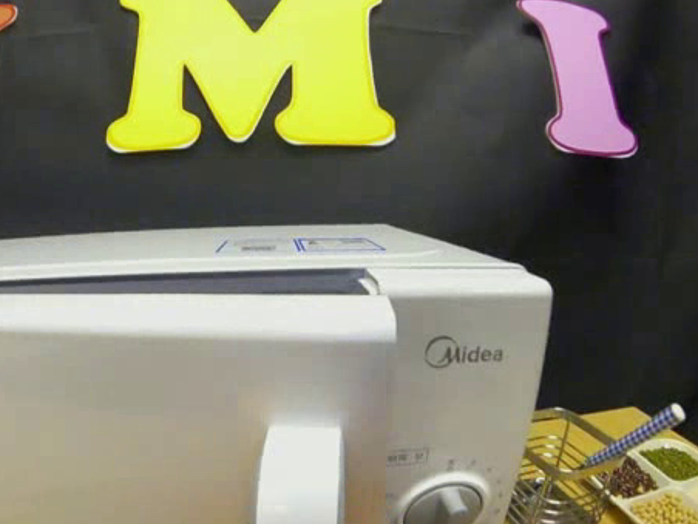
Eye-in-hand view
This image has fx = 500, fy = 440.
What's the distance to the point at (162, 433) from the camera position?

The z-distance from the camera to the point at (162, 433) is 12.5 cm.

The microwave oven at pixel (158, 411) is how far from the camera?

The z-distance from the camera to the microwave oven at pixel (158, 411) is 12.4 cm.

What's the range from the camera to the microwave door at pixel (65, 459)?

Looking through the camera, the microwave door at pixel (65, 459) is about 12.5 cm away.

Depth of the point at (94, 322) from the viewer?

The distance from the camera to the point at (94, 322) is 12.2 cm.

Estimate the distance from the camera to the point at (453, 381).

In this image, the depth of the point at (453, 381) is roughly 17.6 cm.

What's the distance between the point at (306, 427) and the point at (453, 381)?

The straight-line distance between the point at (306, 427) and the point at (453, 381) is 7.1 cm.

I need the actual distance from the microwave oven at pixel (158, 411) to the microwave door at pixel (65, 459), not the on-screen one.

Straight-line distance, the microwave oven at pixel (158, 411) to the microwave door at pixel (65, 459): 4.2 cm.

